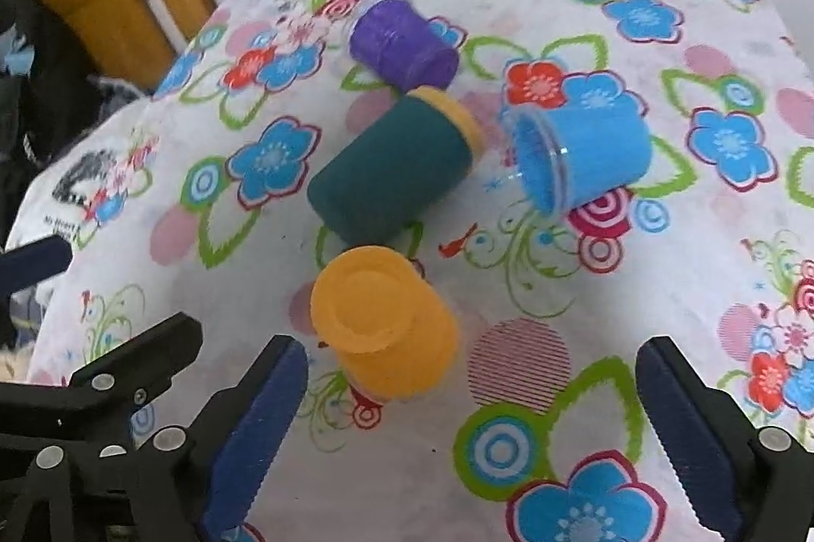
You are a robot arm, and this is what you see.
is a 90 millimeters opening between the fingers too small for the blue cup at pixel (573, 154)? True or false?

False.

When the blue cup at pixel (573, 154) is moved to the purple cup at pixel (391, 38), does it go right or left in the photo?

Left.

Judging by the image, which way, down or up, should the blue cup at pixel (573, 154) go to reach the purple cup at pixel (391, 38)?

Up.

